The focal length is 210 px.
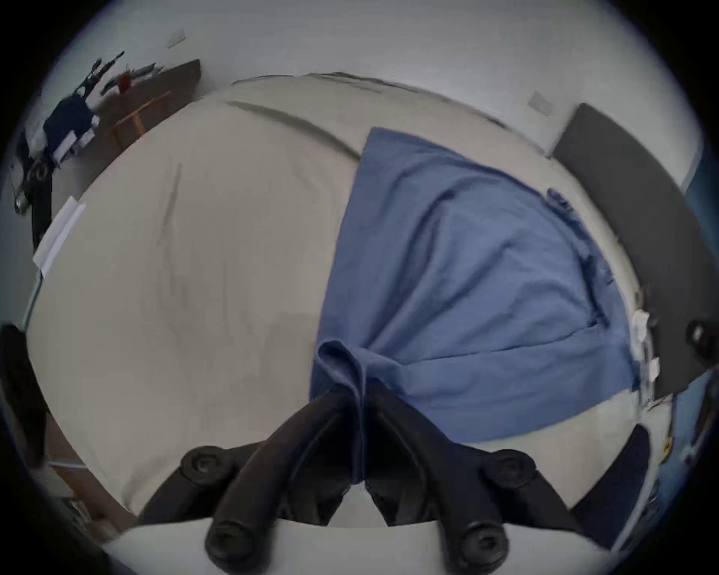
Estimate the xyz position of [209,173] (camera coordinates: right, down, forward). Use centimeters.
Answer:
(-19.9, -15.3, 21.0)

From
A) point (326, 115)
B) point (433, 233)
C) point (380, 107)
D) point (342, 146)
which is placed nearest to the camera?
point (433, 233)

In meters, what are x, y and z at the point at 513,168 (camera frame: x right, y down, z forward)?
(0.371, -0.289, 0.371)

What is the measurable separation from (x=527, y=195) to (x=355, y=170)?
0.33 metres

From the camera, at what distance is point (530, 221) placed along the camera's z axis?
0.849 ft

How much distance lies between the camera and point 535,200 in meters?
0.30

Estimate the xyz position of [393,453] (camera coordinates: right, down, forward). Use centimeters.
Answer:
(1.3, 6.3, 6.4)

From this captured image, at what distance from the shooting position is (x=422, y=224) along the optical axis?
214 millimetres

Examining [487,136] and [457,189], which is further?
[487,136]

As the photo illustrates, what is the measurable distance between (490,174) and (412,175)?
171mm

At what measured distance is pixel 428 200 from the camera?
227 millimetres

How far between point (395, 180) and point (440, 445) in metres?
0.26

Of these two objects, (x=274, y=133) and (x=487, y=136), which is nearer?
(x=274, y=133)

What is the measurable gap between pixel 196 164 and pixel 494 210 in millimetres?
441

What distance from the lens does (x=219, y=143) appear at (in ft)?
0.83

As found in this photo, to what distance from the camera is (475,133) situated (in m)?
0.45

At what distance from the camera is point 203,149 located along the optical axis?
24.3cm

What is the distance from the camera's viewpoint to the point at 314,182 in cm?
21.9

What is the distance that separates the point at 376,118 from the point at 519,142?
77.1cm

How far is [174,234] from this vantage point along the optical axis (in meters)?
0.16

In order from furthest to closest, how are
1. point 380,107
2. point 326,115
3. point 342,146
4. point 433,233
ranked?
point 380,107, point 326,115, point 342,146, point 433,233

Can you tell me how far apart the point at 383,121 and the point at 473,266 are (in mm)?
361

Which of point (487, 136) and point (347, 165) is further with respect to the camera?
point (487, 136)
